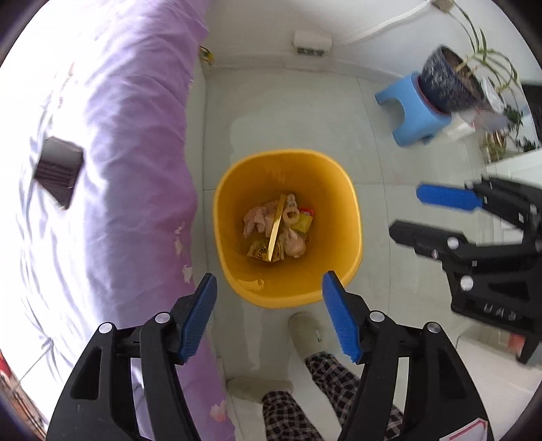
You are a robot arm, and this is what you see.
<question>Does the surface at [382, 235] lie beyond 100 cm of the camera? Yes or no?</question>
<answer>No</answer>
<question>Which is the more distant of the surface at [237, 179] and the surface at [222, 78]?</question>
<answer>surface at [222, 78]</answer>
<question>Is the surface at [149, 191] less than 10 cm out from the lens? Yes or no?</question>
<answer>No</answer>
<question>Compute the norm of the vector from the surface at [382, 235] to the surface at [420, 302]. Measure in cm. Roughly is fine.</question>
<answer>39</answer>
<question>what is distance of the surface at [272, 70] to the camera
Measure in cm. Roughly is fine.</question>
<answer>70</answer>
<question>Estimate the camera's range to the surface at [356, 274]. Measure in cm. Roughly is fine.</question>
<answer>67</answer>
